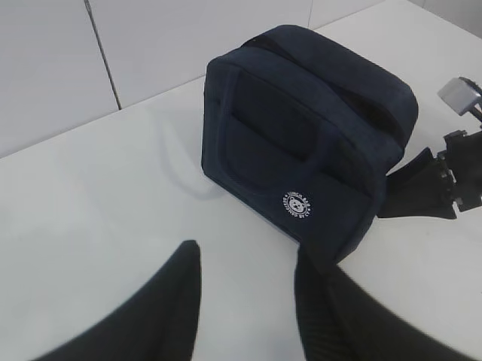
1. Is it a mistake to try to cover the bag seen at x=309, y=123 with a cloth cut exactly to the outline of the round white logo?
Yes.
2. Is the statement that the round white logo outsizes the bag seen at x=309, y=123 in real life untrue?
Yes.
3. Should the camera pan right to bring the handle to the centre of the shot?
Yes.
